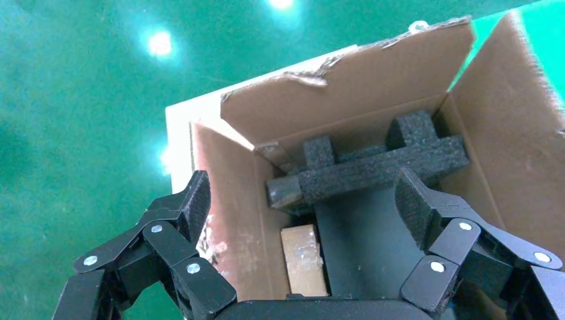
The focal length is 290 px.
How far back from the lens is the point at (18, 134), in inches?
Somewhere near 23 inches.
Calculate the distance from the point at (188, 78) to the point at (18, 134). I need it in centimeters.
Estimated: 38 centimeters.
